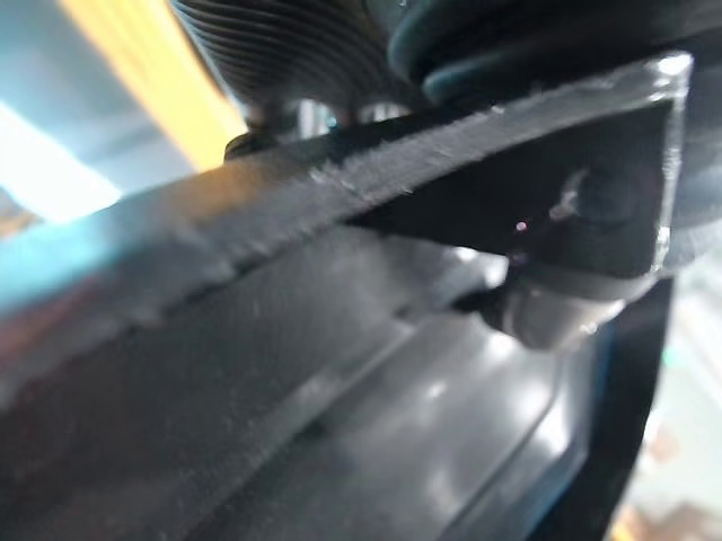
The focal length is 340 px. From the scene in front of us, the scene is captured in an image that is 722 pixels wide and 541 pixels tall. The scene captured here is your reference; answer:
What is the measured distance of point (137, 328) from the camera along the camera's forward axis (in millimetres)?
56

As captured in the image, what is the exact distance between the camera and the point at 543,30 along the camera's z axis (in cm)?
4.6

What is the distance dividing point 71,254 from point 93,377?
0.022 metres

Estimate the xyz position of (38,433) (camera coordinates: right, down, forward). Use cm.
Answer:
(-5.9, 2.7, 6.0)

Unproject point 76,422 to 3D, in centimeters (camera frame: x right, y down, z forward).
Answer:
(-5.5, 2.6, 6.4)

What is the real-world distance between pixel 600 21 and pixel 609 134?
0.043 feet

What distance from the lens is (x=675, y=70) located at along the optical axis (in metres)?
0.036

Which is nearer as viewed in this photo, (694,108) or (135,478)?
(694,108)

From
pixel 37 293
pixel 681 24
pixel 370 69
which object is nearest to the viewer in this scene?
pixel 681 24

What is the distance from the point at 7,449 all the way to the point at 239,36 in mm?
92

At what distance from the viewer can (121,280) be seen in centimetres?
5.6

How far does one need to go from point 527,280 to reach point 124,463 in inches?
4.02

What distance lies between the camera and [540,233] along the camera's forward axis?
2.47 inches

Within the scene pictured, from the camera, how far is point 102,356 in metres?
0.061

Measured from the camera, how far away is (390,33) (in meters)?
0.068

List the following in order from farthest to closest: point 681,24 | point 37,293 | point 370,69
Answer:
point 370,69 > point 37,293 > point 681,24

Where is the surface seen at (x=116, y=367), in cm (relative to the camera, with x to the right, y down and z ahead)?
(-4.7, 1.6, 6.3)

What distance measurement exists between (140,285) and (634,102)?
0.073 m

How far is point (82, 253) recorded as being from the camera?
2.41 inches

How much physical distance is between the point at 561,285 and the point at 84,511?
0.112 meters

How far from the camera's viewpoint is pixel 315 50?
77 mm

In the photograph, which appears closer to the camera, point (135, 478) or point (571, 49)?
point (571, 49)
